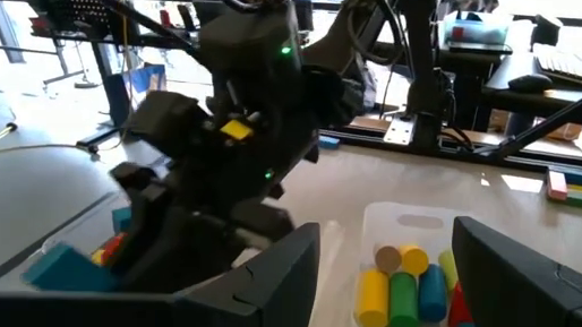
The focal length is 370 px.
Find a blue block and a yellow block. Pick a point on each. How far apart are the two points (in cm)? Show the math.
Blue block: at (62, 270), depth ~ 19.9 cm
Yellow block: at (373, 299), depth ~ 37.8 cm
Difference in the image plane ~ 20.2 cm
Depth difference = 37.8 - 19.9 = 17.9 cm
Total distance = sqrt(difference in the image plane**2 + depth difference**2) = sqrt(20.2**2 + 17.9**2) = 27.0 cm
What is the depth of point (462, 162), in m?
0.733
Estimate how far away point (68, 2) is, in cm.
211.7
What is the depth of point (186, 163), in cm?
24.2
